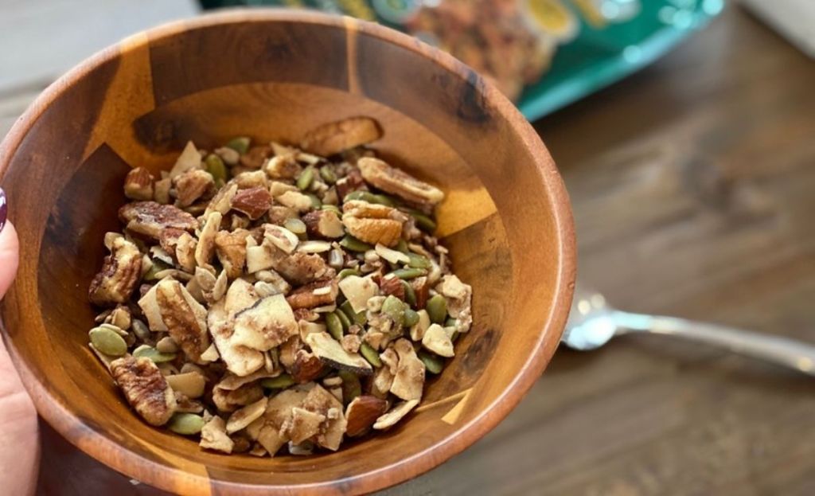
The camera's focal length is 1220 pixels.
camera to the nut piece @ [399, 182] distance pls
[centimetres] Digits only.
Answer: 36.5
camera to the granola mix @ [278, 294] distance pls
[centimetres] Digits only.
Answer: 33.6
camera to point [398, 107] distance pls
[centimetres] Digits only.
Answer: 36.9
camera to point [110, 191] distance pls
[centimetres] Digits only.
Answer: 35.5
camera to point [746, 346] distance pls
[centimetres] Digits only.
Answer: 46.5
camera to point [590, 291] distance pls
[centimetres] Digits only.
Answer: 48.0
